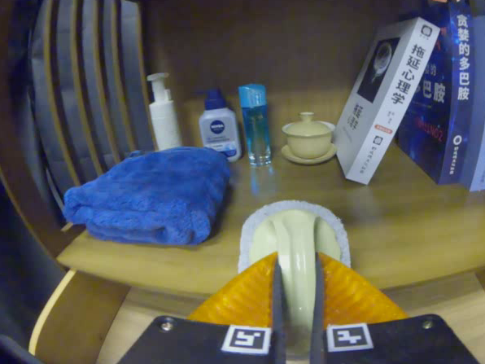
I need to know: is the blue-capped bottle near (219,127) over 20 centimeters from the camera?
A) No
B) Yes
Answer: B
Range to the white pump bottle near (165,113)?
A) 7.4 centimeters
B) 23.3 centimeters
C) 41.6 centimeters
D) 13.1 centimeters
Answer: C
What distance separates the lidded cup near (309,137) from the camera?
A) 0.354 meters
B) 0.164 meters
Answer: A
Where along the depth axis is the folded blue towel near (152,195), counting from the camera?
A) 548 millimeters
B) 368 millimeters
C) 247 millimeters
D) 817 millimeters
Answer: C
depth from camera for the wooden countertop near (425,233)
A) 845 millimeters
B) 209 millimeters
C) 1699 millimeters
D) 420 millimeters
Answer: B
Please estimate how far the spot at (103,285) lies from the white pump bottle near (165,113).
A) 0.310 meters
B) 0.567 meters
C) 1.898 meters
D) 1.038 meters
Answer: A
